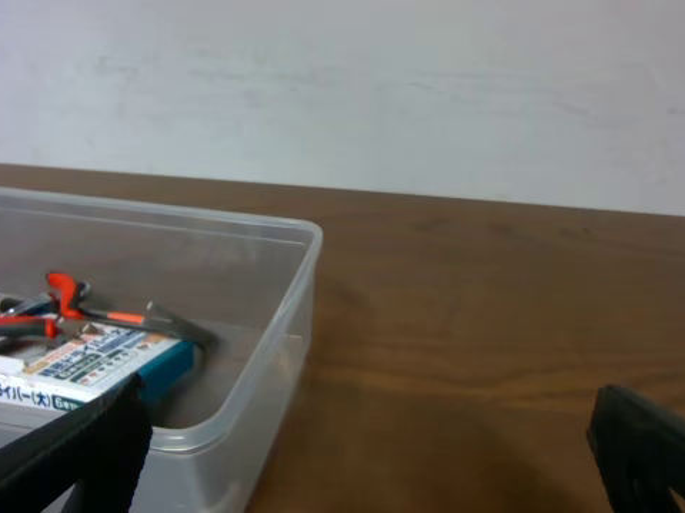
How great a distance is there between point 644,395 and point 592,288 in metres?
0.137

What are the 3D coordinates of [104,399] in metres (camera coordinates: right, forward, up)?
(-0.043, 0.085, -0.026)

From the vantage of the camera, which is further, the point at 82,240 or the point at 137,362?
the point at 82,240

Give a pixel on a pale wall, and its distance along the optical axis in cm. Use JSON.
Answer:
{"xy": [485, 86], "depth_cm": 51.2}

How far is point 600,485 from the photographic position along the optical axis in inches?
10.37

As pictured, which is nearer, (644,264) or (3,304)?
(3,304)

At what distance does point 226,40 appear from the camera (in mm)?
530

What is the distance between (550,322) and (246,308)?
25.6 cm

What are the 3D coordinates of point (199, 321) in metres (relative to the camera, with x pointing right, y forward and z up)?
(-0.116, 0.384, -0.053)

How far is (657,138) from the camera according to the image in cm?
52.2

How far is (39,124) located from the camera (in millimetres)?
636

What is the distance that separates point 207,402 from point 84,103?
0.478 meters

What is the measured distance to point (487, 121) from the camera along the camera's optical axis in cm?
53.4

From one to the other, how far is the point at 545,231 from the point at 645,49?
0.220 metres

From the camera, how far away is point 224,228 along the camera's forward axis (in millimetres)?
333

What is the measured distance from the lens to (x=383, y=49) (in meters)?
0.506

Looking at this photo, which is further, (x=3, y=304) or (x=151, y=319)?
(x=3, y=304)

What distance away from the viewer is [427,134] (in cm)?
55.2
